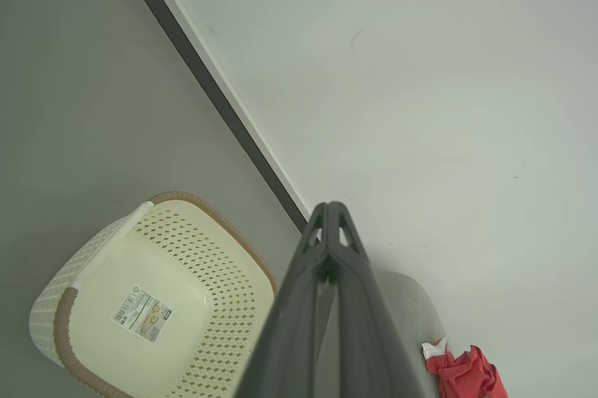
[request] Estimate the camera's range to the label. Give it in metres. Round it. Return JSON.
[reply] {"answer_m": 0.44}
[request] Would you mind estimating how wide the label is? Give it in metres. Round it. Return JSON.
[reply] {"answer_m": 0.08}
